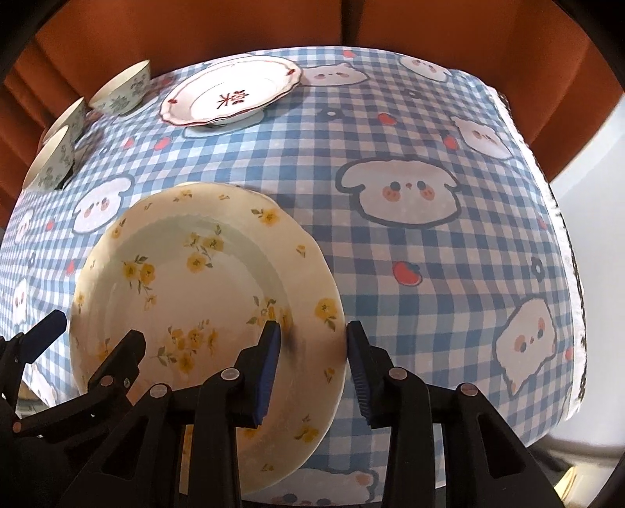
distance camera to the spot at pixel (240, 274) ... 13.3 cm
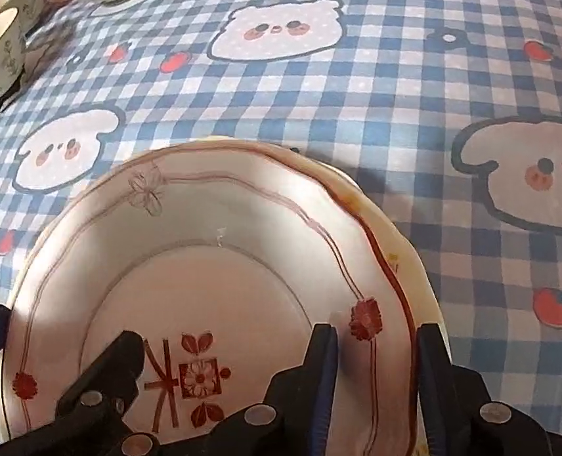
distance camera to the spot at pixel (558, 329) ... 14.0 cm
